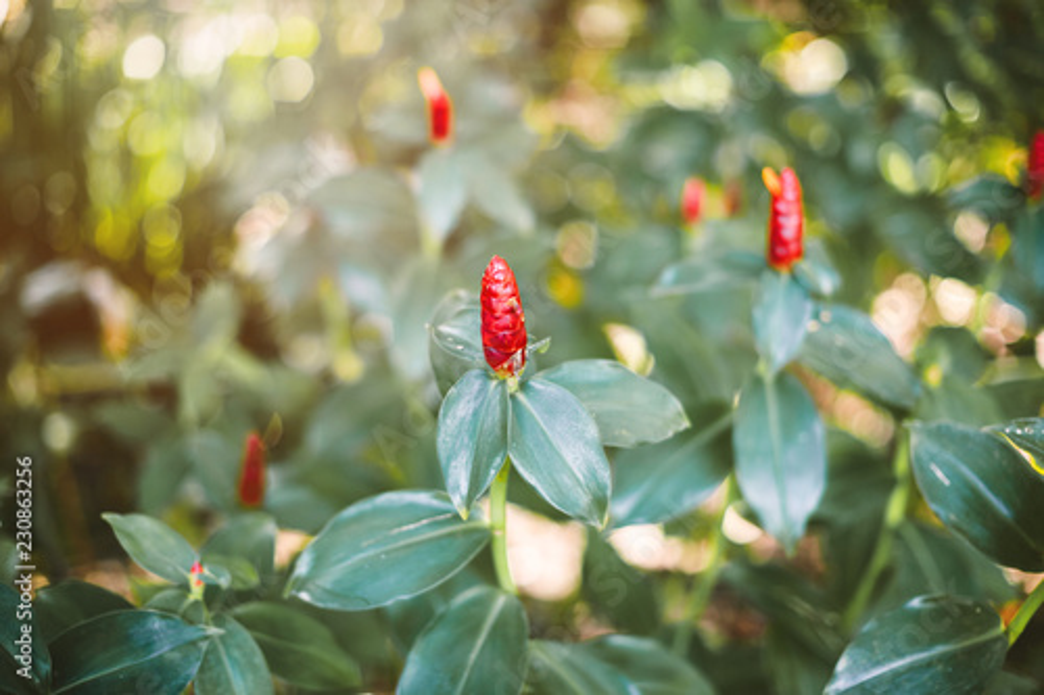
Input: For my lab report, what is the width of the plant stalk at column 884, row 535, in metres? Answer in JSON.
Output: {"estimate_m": 0.014}
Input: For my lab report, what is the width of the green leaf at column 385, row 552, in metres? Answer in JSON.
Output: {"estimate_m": 0.067}
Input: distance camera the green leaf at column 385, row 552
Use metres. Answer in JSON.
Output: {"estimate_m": 0.695}
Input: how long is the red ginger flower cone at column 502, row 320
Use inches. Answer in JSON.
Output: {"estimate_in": 2.7}
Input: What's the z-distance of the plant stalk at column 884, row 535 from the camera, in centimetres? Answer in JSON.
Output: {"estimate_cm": 88.8}
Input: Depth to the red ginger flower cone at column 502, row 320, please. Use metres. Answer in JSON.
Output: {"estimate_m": 0.625}
